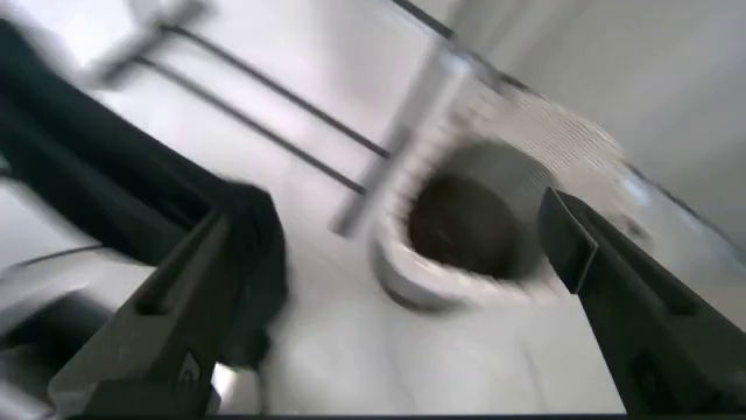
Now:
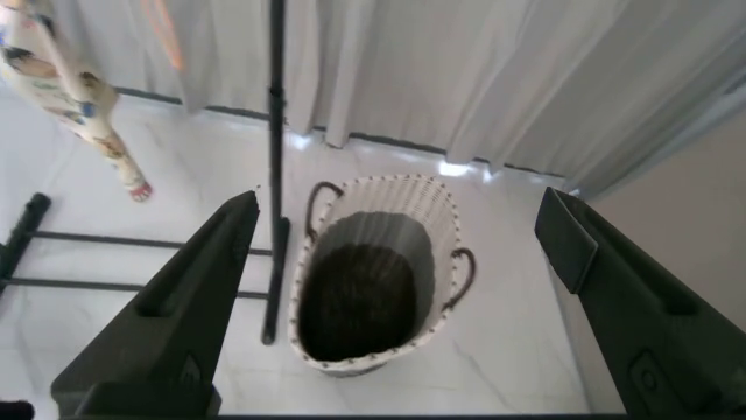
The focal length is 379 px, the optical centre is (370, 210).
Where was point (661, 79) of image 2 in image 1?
out of view
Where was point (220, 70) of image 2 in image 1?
out of view
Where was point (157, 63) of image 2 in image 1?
out of view
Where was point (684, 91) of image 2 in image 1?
out of view
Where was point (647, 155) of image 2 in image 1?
out of view
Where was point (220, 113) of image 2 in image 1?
out of view
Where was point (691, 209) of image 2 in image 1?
out of view
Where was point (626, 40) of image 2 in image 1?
out of view
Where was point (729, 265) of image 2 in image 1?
out of view
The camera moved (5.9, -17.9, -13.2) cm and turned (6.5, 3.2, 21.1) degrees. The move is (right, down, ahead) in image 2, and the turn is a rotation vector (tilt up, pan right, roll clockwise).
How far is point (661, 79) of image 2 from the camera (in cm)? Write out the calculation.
In image 1: out of view, so can't triangulate
Depth by eye ≈ 122.2 cm
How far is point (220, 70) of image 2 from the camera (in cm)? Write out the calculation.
In image 1: out of view, so can't triangulate
Depth by eye ≈ 131.6 cm
